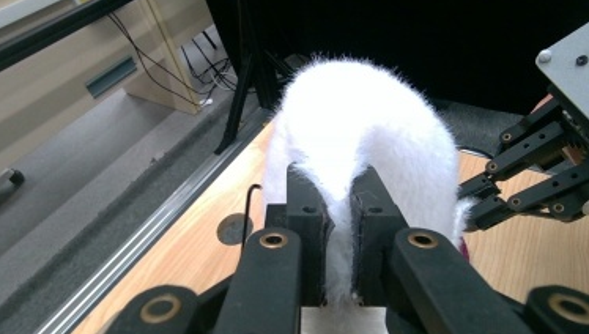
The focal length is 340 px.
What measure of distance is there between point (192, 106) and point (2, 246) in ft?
3.02

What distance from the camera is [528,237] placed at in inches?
14.94

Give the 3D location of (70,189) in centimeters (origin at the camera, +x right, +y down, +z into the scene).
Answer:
(-94.7, 9.6, 142.9)

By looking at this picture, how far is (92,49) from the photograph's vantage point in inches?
46.40

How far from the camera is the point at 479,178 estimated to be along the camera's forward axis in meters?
0.24

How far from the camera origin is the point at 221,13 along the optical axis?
1.31 meters

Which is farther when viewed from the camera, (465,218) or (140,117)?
(140,117)

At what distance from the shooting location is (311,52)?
5.095ft

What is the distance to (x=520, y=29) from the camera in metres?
1.02

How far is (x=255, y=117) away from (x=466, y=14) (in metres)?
0.93

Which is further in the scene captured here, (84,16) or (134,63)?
(134,63)

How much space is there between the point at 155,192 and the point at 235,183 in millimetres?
963

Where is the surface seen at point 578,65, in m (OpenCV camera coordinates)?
(0.136, -0.049, 0.163)

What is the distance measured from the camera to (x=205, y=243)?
442 mm

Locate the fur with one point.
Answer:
[361,120]

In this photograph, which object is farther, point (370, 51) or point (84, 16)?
point (370, 51)

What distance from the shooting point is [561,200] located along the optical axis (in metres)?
0.20

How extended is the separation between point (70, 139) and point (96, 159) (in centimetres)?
27.6
